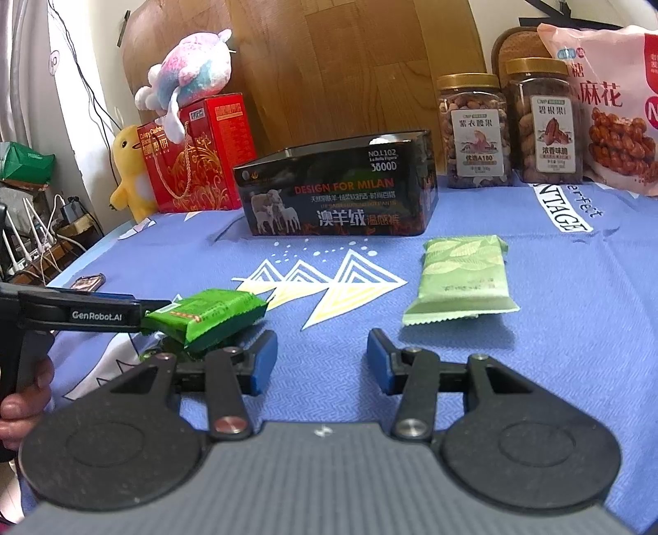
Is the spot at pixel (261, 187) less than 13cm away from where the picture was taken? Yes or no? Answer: No
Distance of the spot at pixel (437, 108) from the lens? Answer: 0.411m
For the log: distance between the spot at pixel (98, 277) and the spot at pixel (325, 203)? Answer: 0.325m
